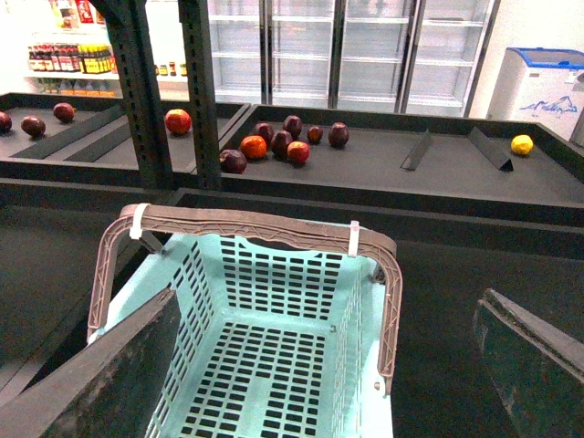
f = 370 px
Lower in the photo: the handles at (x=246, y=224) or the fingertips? In the photo, the fingertips appear lower than the handles at (x=246, y=224).
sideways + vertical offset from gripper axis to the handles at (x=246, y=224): The gripper should go 50 millimetres left and 101 millimetres down.
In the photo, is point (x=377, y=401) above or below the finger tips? In the photo, point (x=377, y=401) is below the finger tips.
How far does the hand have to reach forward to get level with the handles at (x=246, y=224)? 217 millimetres more.
